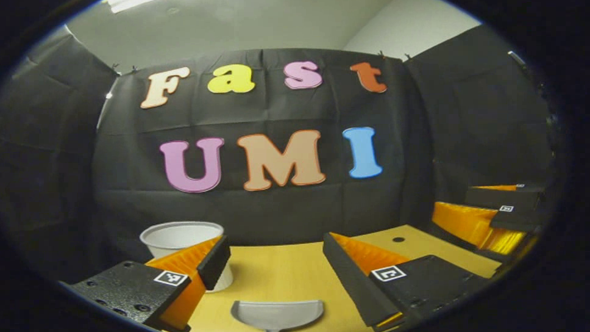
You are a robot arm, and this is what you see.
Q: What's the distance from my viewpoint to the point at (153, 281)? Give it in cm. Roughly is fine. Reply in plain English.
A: Close to 5 cm.
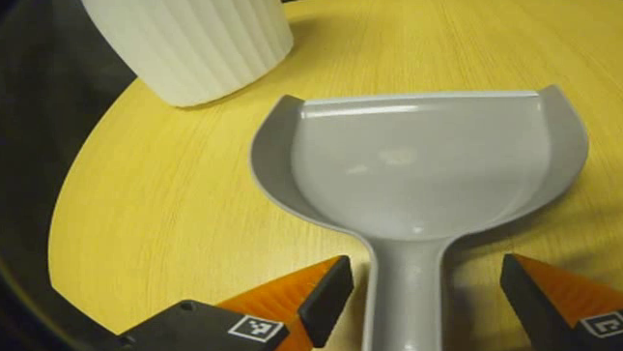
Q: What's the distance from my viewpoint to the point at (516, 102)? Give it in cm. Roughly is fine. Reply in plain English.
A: Close to 18 cm.
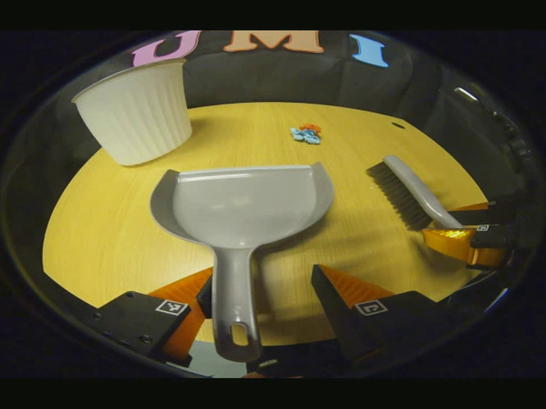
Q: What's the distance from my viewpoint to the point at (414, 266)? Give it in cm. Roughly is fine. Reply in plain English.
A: Close to 15 cm.
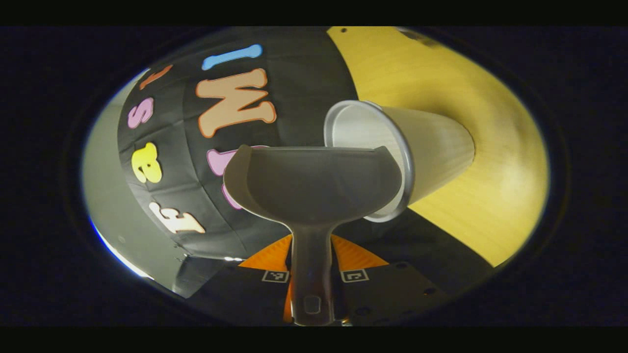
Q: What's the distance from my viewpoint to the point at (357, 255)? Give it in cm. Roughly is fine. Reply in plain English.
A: Close to 10 cm.
